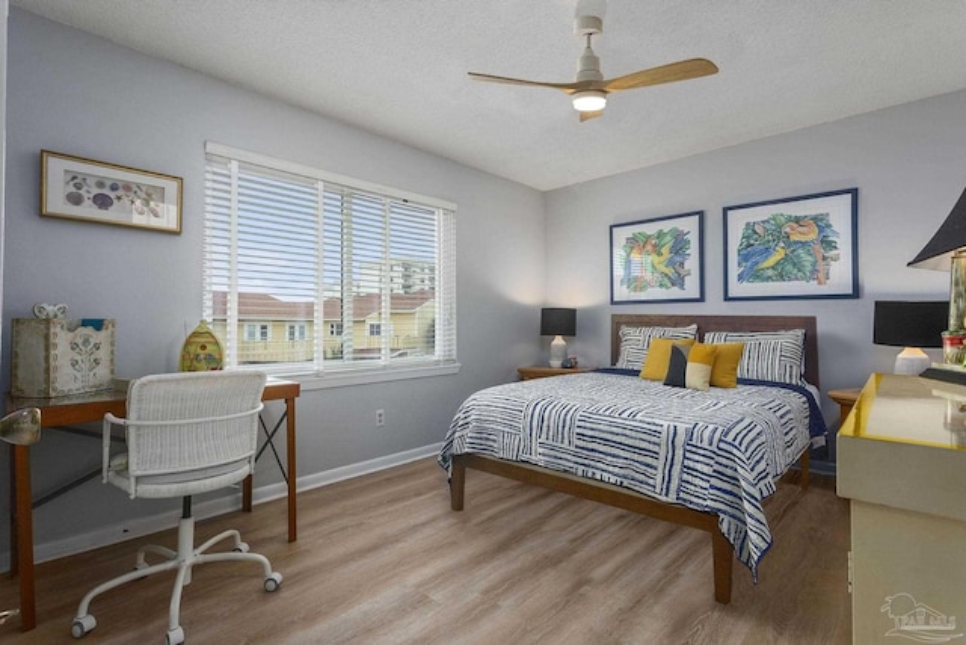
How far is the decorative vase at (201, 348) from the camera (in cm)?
248.2
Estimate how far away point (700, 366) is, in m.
3.19
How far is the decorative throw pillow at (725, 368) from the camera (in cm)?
329.1
